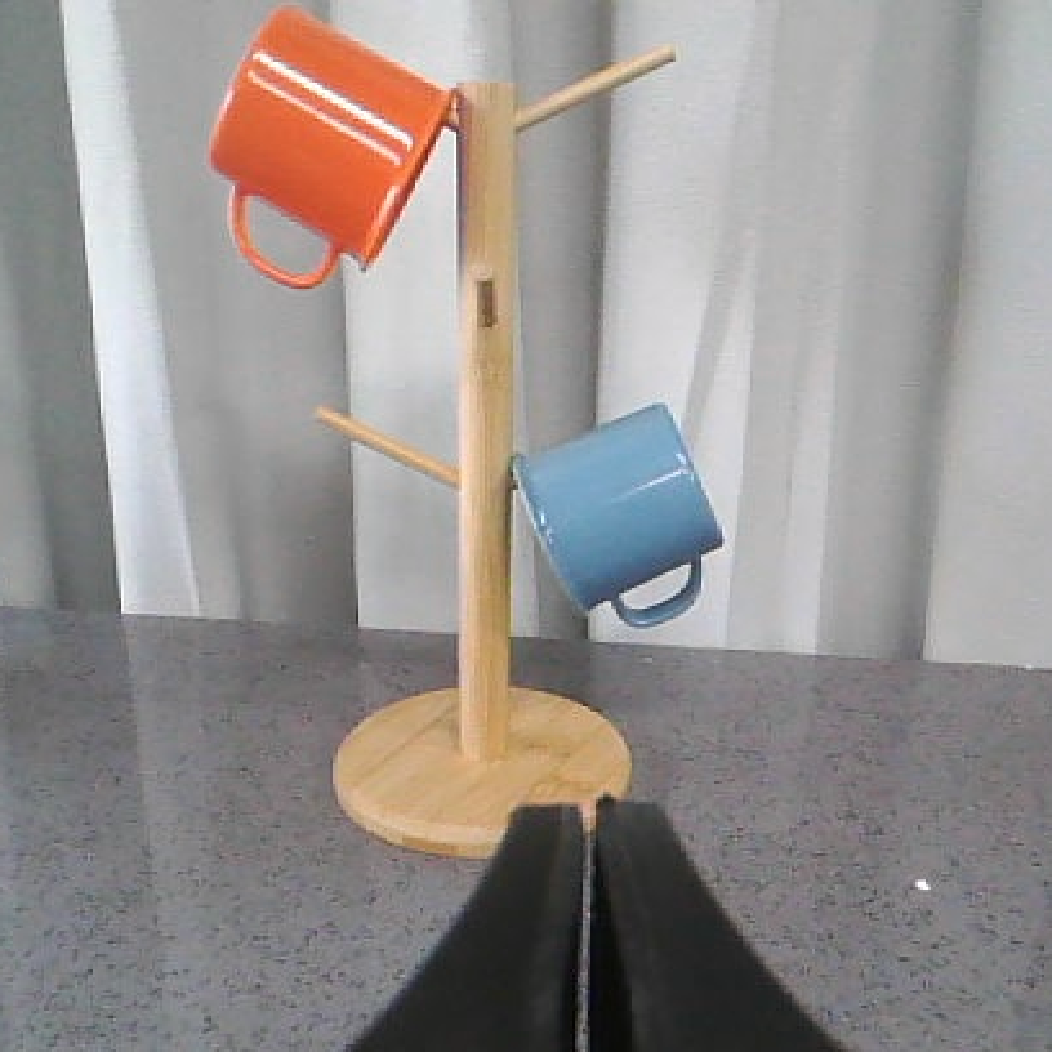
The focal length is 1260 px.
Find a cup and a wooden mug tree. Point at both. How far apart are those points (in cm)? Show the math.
Cup: at (323, 130), depth: about 43.4 cm
Wooden mug tree: at (431, 772), depth: about 54.4 cm
Offset in the image plane: about 23.6 cm
Depth offset = 54.4 - 43.4 = 11.0 cm
Distance = sqrt(offset in the image plane^2 + depth offset^2) = sqrt(23.6^2 + 11.0^2) = 26.0 cm
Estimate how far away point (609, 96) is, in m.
0.606
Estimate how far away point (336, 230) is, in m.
0.456
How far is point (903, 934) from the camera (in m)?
0.472
